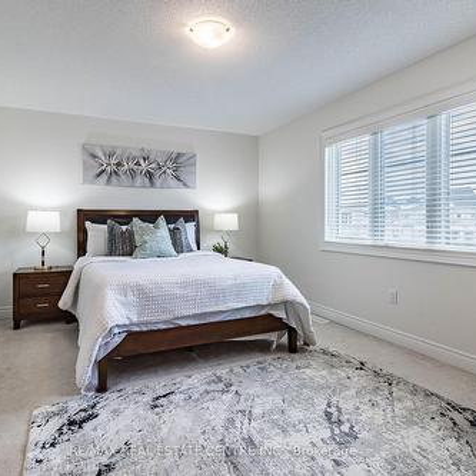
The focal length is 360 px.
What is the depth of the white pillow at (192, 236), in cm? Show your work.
Opposite edges: (190, 221), (193, 251)
True size ≈ 39.2 cm
Size in the image = sqrt((193 - 190)^2 + (251 - 221)^2) = 30 px
Depth = focal length * true size / size in the image = 360 * 39.2 / 30 = 470.4 cm
